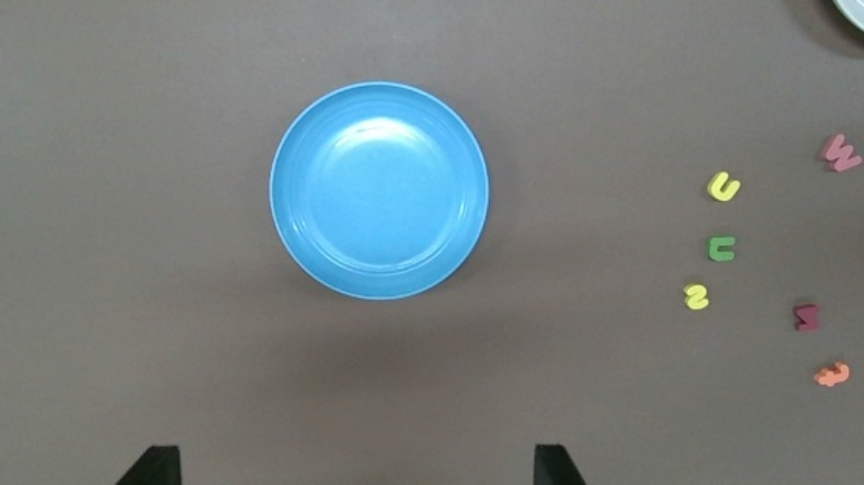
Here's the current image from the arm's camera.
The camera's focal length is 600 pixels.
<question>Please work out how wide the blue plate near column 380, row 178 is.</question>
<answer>7.7 inches.</answer>
